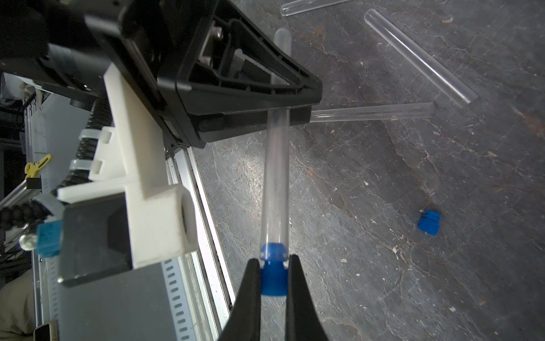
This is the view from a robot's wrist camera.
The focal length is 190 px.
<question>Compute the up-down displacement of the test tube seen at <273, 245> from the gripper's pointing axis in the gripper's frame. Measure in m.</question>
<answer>Up: 0.014 m</answer>
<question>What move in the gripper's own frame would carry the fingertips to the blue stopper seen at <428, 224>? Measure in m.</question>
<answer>Right: 0.159 m; down: 0.046 m; forward: 0.084 m</answer>
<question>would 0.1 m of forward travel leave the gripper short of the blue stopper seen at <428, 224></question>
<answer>No</answer>
